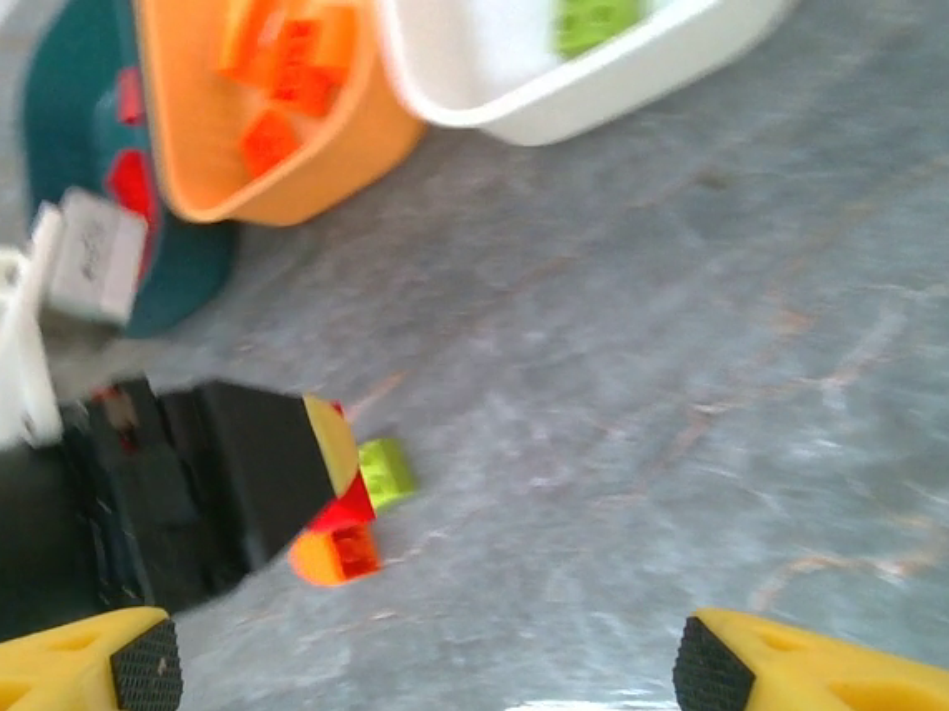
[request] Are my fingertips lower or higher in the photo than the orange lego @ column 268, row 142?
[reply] In the photo, the fingertips appear lower than the orange lego @ column 268, row 142.
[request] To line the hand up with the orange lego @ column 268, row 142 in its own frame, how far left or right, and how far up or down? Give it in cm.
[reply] Aligning the claw with the orange lego @ column 268, row 142 in gripper coordinates takes 9.6 cm to the left and 3.8 cm up.
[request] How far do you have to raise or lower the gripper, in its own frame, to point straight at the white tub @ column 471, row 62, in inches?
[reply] The gripper's vertical error to the white tub @ column 471, row 62, expressed in its own frame, is 3.1 in up.
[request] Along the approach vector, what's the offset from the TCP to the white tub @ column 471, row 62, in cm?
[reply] About 28.7 cm, forward only.
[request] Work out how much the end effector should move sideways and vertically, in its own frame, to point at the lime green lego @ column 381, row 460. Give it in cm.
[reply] Shift 2.2 cm to the left and 10.4 cm down.
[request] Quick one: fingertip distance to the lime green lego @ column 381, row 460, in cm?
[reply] About 23.9 cm.
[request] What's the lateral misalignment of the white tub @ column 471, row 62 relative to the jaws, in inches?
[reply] Around 0.9 in to the right.
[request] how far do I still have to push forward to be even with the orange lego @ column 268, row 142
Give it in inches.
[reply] Something like 14.0 in.
